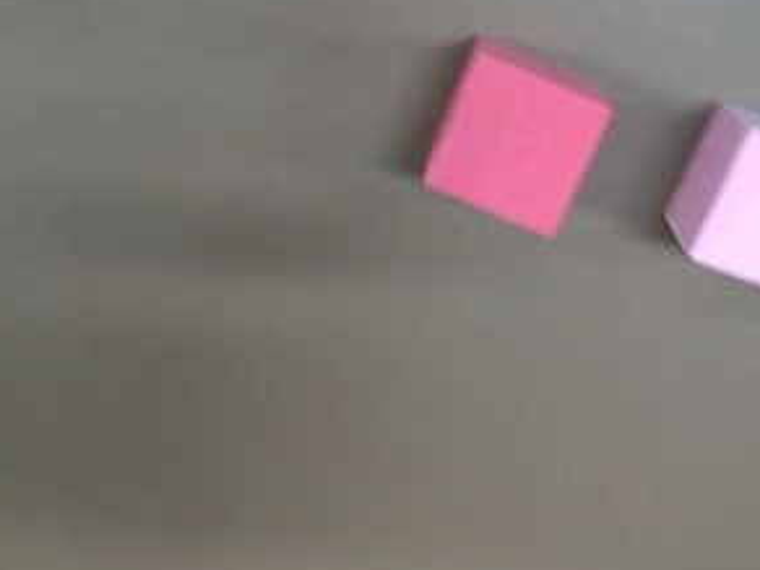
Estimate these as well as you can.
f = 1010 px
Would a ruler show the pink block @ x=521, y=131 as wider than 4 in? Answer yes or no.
no
